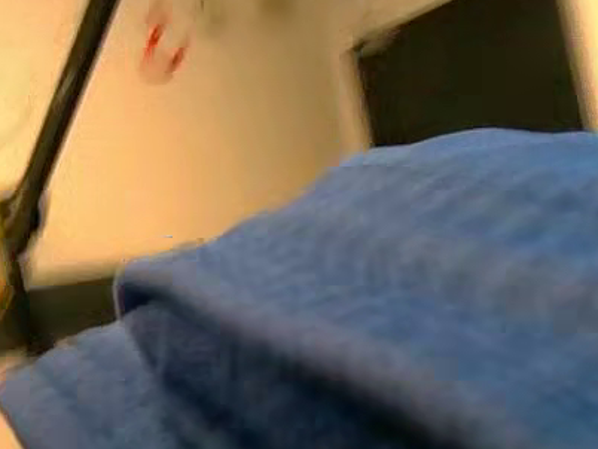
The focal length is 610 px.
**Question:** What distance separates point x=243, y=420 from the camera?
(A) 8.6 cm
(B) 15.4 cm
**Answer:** (A) 8.6 cm

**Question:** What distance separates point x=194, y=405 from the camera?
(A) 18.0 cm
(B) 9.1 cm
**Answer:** (B) 9.1 cm

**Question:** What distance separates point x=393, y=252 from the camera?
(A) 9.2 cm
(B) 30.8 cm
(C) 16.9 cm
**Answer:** (A) 9.2 cm

